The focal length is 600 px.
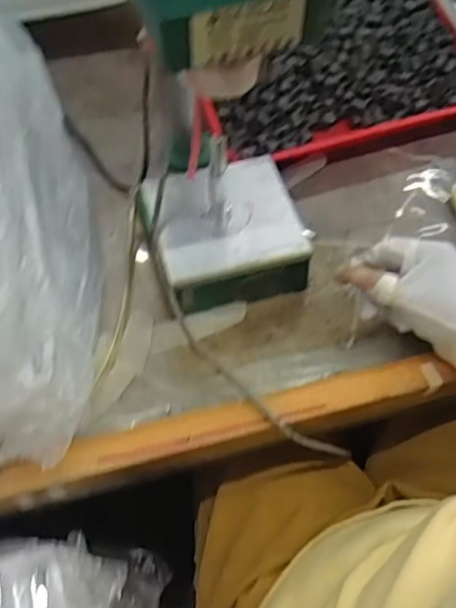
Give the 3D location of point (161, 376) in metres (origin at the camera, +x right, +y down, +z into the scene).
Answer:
(-0.056, 0.062, 0.493)

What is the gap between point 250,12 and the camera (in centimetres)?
33.6

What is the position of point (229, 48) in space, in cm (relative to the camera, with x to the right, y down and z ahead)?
(0.0, -13.9, 34.7)

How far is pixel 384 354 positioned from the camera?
0.506m

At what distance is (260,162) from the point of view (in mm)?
565

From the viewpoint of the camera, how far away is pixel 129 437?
17.05 inches

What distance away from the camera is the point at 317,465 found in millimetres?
529

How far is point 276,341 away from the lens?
513mm

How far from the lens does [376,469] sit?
54.7 cm

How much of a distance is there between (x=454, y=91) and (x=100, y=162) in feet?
1.241

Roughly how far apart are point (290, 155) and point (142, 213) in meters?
0.158

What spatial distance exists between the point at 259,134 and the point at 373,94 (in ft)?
0.448

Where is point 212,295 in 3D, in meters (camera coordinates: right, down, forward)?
(-0.014, -0.005, 0.507)

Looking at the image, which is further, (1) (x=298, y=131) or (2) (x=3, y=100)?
(1) (x=298, y=131)

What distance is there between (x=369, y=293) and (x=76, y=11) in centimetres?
45.3

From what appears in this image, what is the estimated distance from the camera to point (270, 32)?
0.347 m

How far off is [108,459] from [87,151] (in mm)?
350

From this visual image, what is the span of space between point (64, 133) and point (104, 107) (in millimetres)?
109

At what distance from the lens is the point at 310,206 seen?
611 mm
